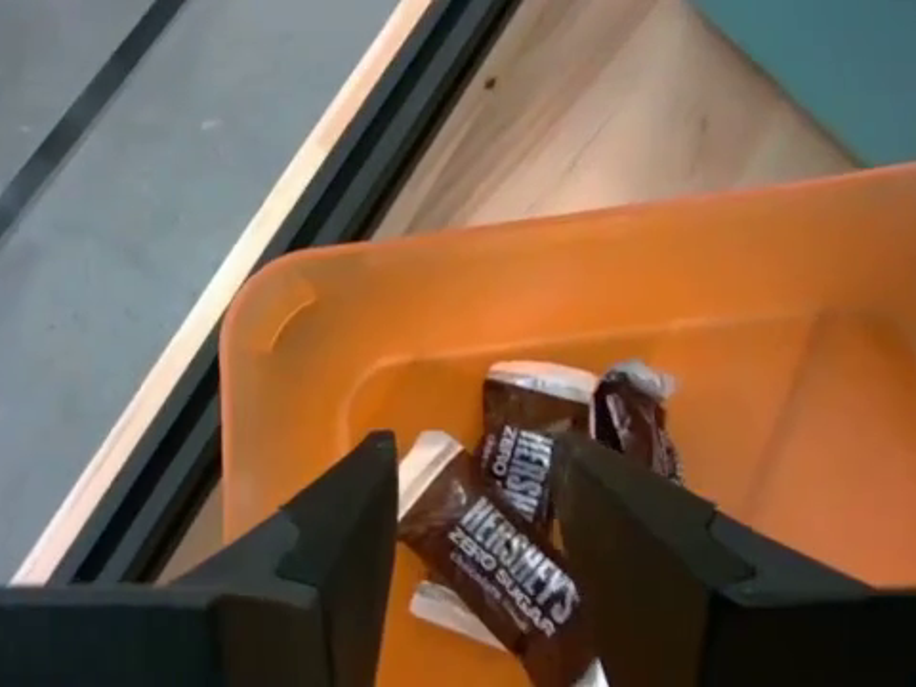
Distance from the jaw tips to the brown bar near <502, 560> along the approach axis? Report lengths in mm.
roughly 29 millimetres
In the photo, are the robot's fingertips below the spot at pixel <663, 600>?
no
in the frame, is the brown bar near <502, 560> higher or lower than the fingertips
lower
